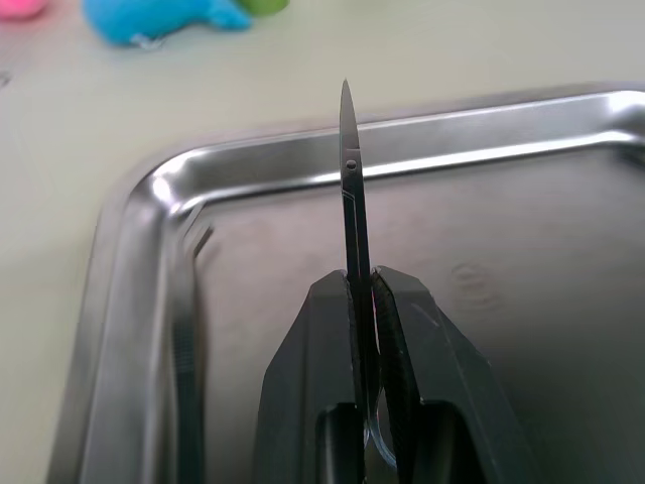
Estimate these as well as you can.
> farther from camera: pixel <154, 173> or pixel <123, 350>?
pixel <154, 173>
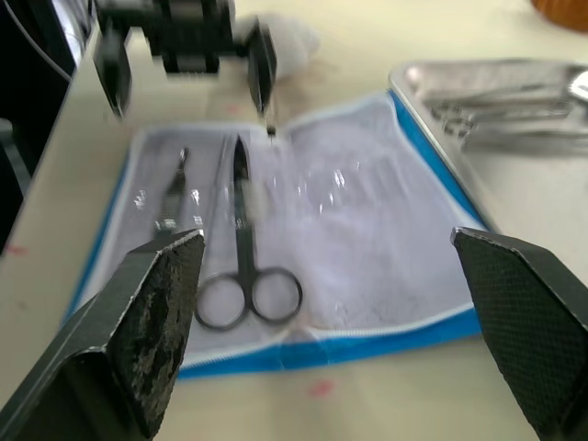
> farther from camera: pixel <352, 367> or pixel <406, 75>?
pixel <406, 75>
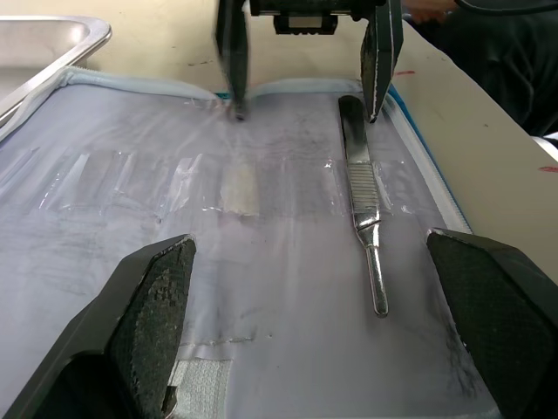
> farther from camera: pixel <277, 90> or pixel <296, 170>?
pixel <277, 90>
